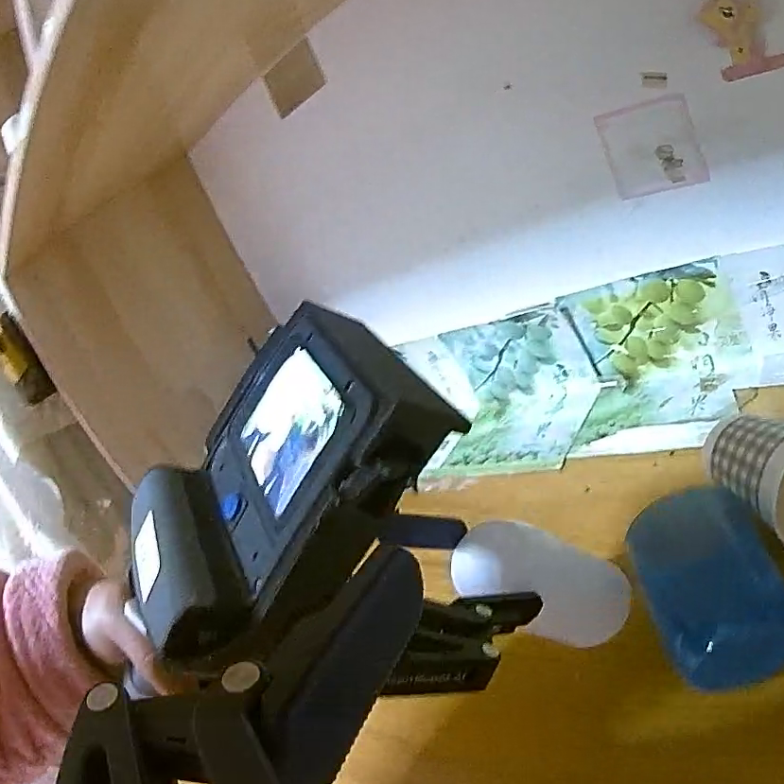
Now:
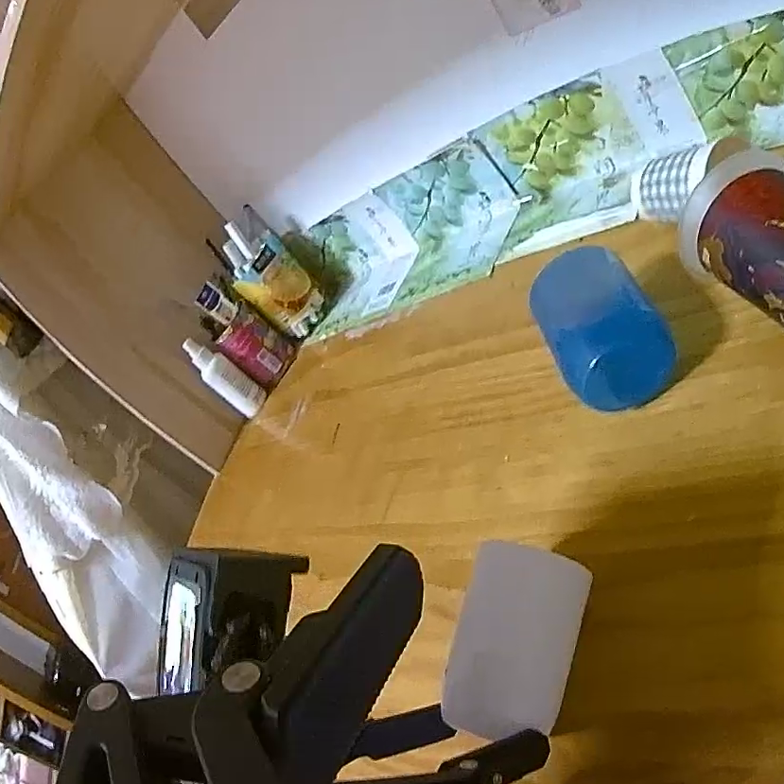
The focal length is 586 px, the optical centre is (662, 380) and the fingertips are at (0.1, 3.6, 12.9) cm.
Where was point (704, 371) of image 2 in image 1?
out of view
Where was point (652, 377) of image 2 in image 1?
[770, 662]
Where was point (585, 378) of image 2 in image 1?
[700, 657]
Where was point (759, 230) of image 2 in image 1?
out of view
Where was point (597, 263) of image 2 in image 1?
[717, 518]
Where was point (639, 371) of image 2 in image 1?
[758, 655]
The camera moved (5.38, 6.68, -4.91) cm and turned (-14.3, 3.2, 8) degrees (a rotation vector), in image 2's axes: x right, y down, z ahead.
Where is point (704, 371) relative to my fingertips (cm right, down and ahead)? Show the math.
Match in image 1: out of view, so can't triangulate
Estimated depth ≈ 35.1 cm
Right of the camera = (x - centre x) × depth / focal length = (704 - 662) × 35.1 / 586 = 2.5 cm
Down from the camera = (y - centre y) × depth / focal length = (371 - 380) × 35.1 / 586 = -0.5 cm
Offset = (right, down, depth) - fingertips = (2.5, -0.5, 35.1) - (0.1, 3.6, 12.9) = (2.4, -4.1, 22.2) cm
Is that point where the fingertips would close? no
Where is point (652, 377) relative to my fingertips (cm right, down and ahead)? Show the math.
Match in image 1: (770, 662)
Lens distortion: too large to triangulate
Estimated depth ≈ 33.8 cm
Right of the camera = (x - centre x) × depth / focal length = (652 - 662) × 33.8 / 586 = -0.6 cm
Down from the camera = (y - centre y) × depth / focal length = (377 - 380) × 33.8 / 586 = -0.2 cm
Offset = (right, down, depth) - fingertips = (-0.6, -0.2, 33.8) - (0.1, 3.6, 12.9) = (-0.7, -3.8, 20.9) cm
Is that point where the fingertips would close? no
